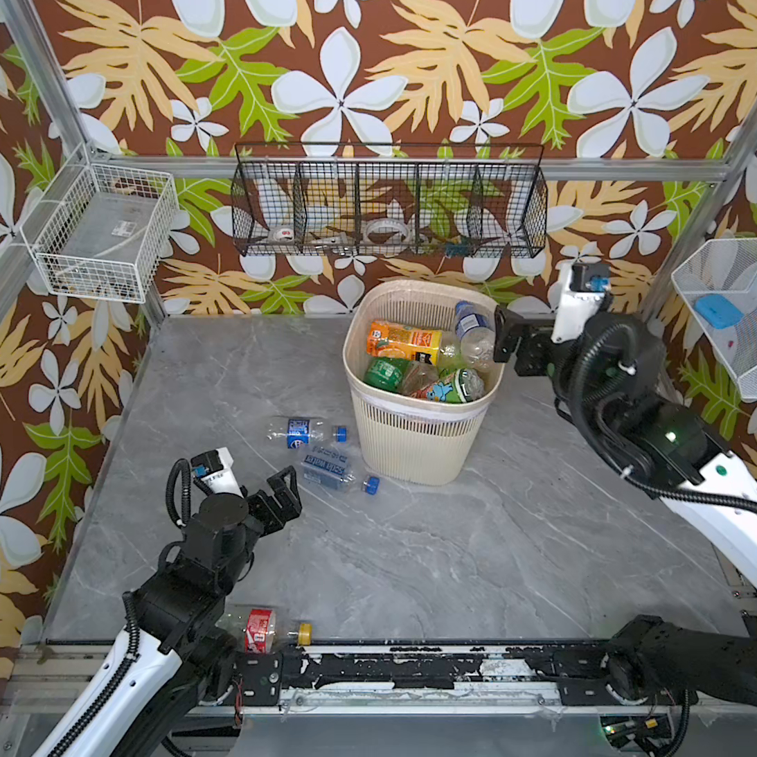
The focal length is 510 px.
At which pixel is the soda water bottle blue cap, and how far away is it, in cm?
(327, 467), 92.0 cm
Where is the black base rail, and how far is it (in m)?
(600, 671), 0.758 m
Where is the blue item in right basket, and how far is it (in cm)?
(722, 313), 87.5 cm
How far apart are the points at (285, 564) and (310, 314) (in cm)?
61.3
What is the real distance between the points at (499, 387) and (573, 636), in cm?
42.5
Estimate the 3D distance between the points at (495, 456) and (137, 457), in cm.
70.3
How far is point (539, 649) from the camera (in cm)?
78.7
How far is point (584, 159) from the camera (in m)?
0.946
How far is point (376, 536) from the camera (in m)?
0.897
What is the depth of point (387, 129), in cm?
90.1
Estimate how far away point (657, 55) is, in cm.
81.1
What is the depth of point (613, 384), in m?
0.466
